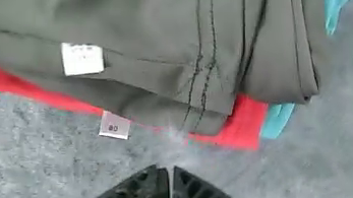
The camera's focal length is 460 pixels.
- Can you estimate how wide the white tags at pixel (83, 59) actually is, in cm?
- around 1.6 cm
